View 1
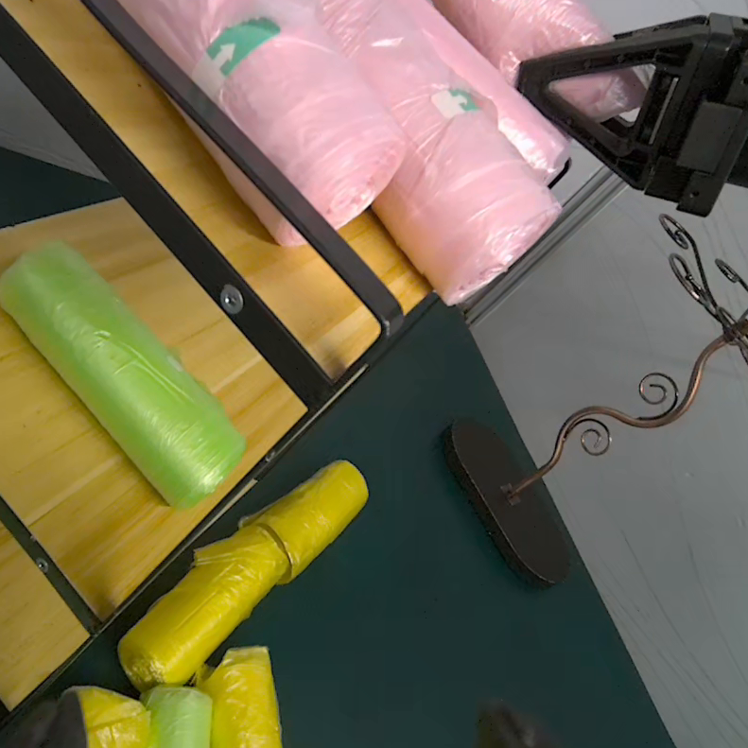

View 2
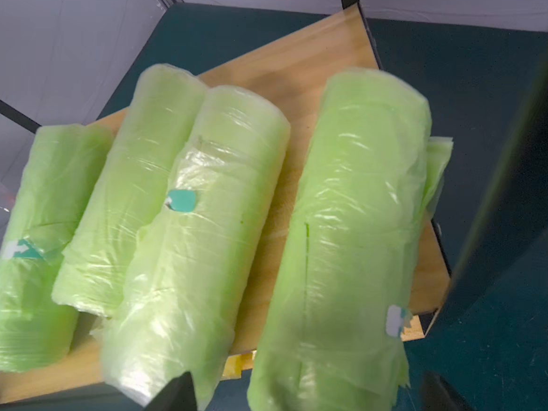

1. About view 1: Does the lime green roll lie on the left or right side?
left
